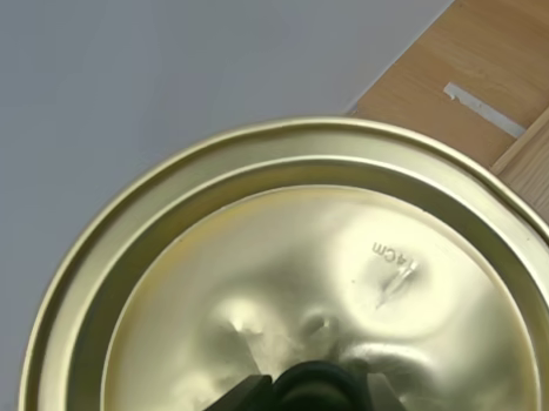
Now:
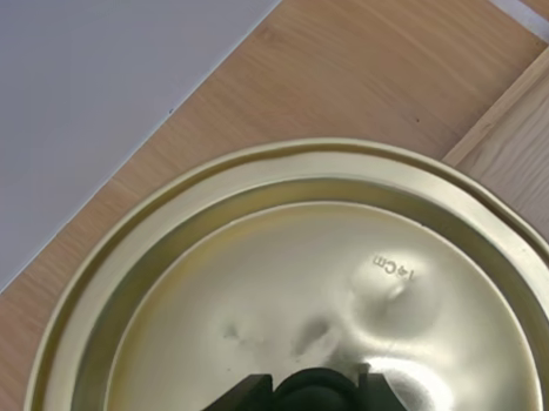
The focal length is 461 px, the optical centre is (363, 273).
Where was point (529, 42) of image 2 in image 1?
[505, 140]
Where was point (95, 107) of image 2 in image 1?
hidden
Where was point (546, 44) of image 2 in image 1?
[517, 141]
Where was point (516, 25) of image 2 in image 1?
[496, 129]
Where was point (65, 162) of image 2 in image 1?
hidden
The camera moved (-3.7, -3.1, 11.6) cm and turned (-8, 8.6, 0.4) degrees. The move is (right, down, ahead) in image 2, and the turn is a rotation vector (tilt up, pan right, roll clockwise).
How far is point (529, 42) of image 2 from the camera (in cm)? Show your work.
In image 1: (505, 140)
Lens distortion: small
Without the rotation = (505, 140) rotated by (8, -8.6, -0.4) degrees = (436, 72)
Shift in x = 436 − 529 = -93 px
Pixels from centre = 436 − 363 = 73 px
Depth = (focal length × move right − pixels from centre × move ahead) / shift = (461 × (-3.7) − 73 × 11.6) / (-93) = (-1705.7 − 846.8) / (-93) = -2552.5 / (-93) = 27.4 cm
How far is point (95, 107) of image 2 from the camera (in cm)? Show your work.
In image 1: hidden, so can't triangulate
Estimated depth ≈ 28.0 cm
